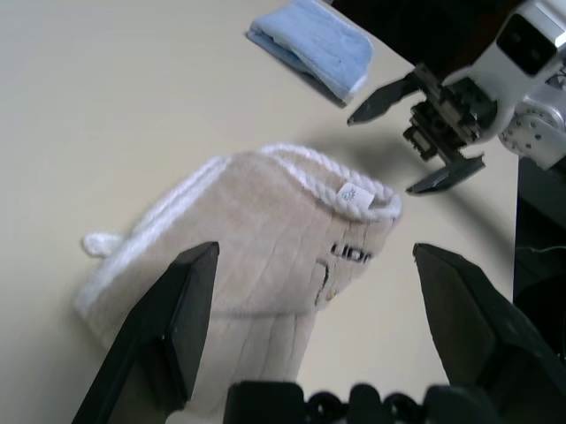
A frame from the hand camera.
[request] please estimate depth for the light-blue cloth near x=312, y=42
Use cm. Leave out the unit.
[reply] 42.8
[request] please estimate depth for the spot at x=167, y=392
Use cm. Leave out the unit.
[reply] 8.2
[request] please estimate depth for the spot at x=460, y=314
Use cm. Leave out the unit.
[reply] 8.8
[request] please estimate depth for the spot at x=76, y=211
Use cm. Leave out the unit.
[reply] 22.4
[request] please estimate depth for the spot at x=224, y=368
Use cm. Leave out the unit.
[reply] 18.9
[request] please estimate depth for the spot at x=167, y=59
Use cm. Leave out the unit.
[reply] 34.8
